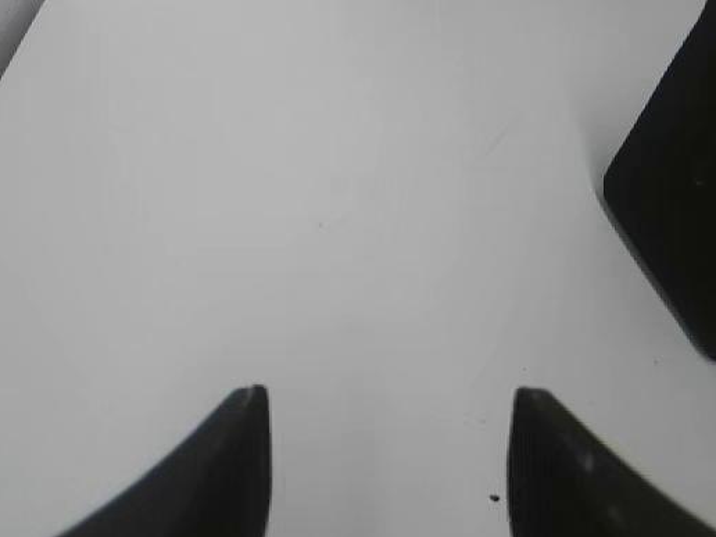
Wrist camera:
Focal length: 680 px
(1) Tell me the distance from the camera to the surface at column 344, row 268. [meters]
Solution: 0.434 meters
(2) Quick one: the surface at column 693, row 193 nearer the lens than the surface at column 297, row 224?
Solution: Yes
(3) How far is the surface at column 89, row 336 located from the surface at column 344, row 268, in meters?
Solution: 0.155 meters
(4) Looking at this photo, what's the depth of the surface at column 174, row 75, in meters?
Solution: 0.578 meters
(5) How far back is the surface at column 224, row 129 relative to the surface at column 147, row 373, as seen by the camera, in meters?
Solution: 0.145 meters
